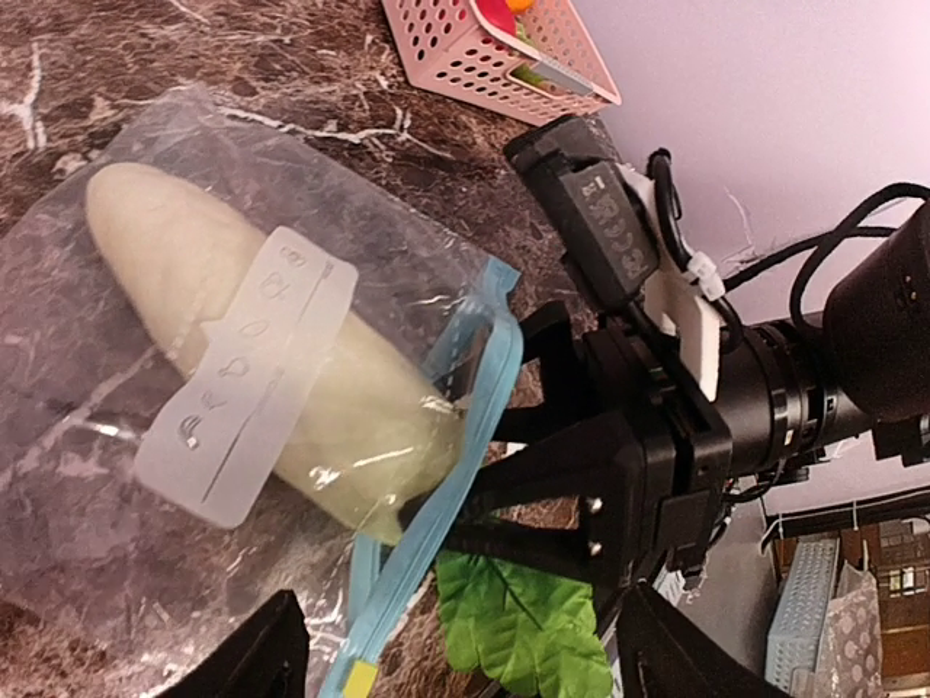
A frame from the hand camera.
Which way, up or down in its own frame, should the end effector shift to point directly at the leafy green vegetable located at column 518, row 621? Down.
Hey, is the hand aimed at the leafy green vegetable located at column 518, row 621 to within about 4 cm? No.
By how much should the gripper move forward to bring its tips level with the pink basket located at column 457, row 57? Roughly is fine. 30 cm.
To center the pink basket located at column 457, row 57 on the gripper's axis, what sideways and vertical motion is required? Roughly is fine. Left: 0 cm, up: 15 cm.
